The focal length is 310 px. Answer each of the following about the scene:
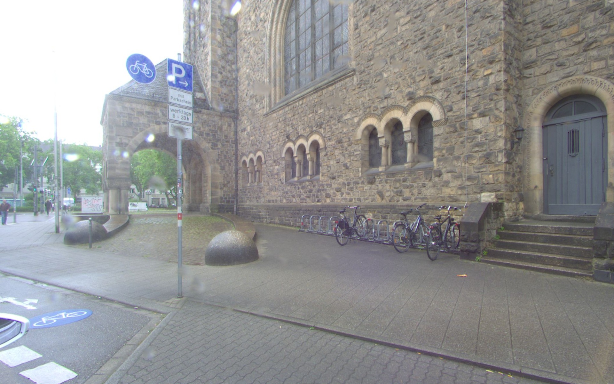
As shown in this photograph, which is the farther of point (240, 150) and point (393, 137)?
point (240, 150)

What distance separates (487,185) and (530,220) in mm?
1455

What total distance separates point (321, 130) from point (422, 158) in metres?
4.83

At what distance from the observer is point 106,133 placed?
60.2 ft

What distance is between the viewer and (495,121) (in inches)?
295

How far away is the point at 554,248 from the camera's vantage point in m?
5.98

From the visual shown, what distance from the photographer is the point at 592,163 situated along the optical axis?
708 centimetres

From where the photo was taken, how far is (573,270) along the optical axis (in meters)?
5.44

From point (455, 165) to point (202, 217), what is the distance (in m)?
14.0

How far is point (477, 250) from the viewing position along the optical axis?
6.60 m

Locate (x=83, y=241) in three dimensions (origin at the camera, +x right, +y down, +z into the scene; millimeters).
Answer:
(-7717, 1433, 10807)

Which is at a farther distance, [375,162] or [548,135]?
[375,162]

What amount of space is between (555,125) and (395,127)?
4.25m

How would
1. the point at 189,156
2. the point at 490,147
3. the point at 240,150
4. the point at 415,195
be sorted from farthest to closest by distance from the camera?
the point at 189,156
the point at 240,150
the point at 415,195
the point at 490,147

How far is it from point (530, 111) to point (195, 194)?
69.5ft

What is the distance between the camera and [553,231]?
6472 millimetres

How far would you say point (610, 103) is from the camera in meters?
6.67

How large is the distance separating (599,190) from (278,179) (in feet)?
40.0

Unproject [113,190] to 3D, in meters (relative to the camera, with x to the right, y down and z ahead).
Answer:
(-10.27, -0.36, 16.65)

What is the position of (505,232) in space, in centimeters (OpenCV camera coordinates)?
(453, 76, 716)

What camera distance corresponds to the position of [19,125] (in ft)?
262

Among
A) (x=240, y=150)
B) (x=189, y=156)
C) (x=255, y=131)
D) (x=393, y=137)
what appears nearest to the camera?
(x=393, y=137)
